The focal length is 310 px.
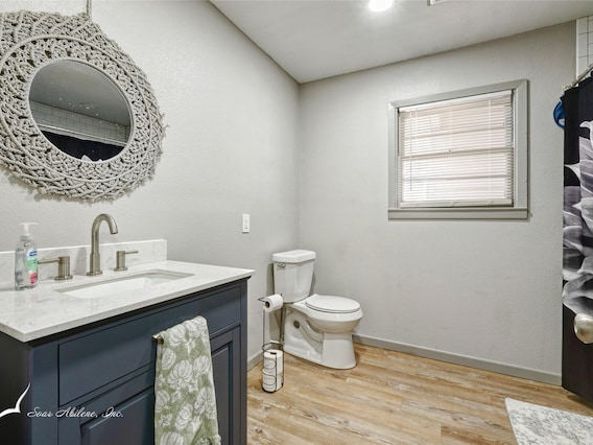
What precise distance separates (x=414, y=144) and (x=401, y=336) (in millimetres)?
1515

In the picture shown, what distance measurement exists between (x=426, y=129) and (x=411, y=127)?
11 cm

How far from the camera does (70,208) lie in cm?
115

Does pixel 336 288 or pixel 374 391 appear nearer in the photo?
pixel 374 391

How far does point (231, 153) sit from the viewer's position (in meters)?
1.98

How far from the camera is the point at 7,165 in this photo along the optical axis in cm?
97

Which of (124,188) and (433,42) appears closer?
(124,188)

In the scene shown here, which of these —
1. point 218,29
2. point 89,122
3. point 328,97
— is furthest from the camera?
point 328,97

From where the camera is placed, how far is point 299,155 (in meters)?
2.84

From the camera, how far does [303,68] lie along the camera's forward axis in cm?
255

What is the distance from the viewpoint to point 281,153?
2550 mm

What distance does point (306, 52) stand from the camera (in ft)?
7.60

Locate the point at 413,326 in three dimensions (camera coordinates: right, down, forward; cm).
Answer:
(91, 81, 242)

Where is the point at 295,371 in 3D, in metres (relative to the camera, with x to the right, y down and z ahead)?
(-0.01, 1.04, 2.14)

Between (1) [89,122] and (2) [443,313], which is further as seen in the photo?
(2) [443,313]

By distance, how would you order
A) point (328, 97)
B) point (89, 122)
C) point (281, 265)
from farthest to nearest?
point (328, 97) → point (281, 265) → point (89, 122)

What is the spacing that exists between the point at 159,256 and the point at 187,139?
0.64 metres

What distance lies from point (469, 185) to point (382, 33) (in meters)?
1.22

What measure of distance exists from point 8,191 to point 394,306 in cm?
242

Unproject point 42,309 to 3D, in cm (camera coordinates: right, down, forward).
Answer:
(-61, 21, 72)

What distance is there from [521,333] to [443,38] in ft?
6.81

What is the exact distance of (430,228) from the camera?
93.0 inches

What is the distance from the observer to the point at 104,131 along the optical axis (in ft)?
4.14
